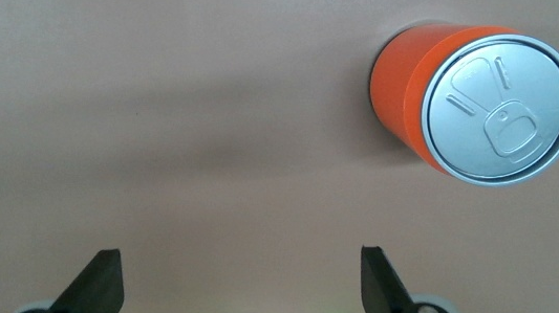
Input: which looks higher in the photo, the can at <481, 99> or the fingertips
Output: the can at <481, 99>
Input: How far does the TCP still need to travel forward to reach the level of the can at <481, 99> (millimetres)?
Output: roughly 262 millimetres
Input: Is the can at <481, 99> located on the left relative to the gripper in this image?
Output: no
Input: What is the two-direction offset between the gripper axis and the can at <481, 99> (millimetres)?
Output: right by 236 millimetres and up by 36 millimetres
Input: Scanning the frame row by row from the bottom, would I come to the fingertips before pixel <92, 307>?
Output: no
